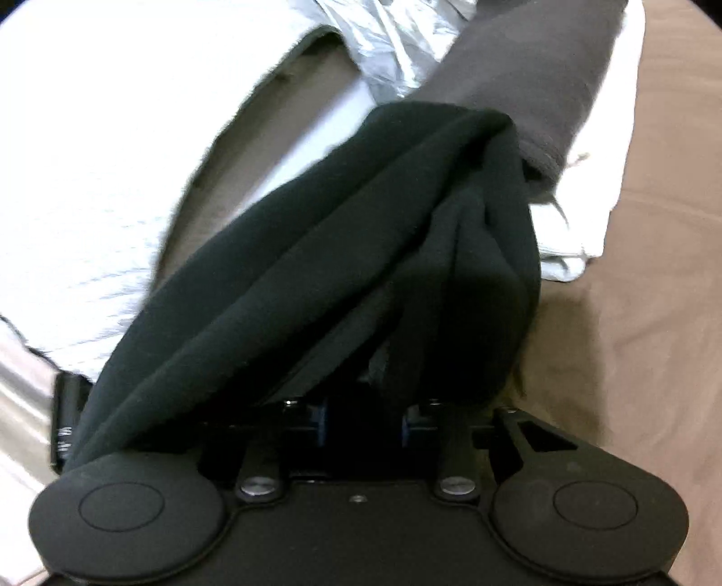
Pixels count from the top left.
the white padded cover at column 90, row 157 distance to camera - 61.9 centimeters.
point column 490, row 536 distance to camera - 4.4 centimeters.
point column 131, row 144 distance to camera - 63.0 centimeters.
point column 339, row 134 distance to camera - 87.3 centimeters.
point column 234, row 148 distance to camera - 80.9 centimeters.
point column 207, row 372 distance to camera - 8.0 centimeters.
